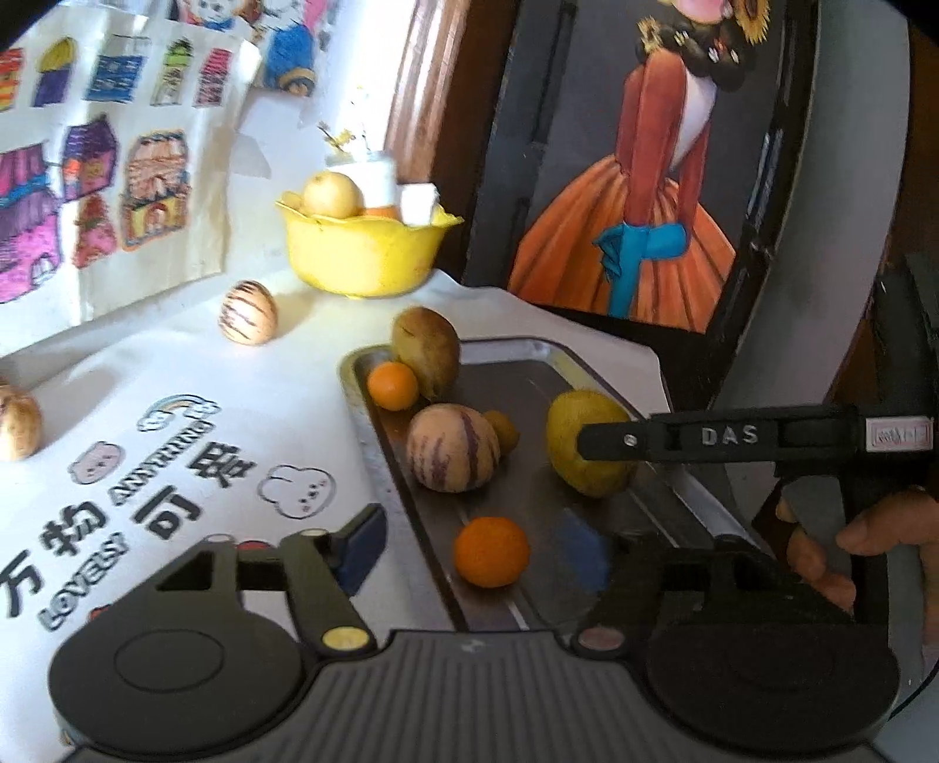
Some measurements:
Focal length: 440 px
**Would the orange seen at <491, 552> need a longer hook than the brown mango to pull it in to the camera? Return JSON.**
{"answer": "no"}

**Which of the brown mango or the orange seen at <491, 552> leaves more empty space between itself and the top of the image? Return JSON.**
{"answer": "the orange"}

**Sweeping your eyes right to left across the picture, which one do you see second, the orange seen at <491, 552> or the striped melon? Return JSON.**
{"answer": "the striped melon"}

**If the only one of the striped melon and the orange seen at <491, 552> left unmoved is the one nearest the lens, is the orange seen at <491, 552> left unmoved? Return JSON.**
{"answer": "yes"}

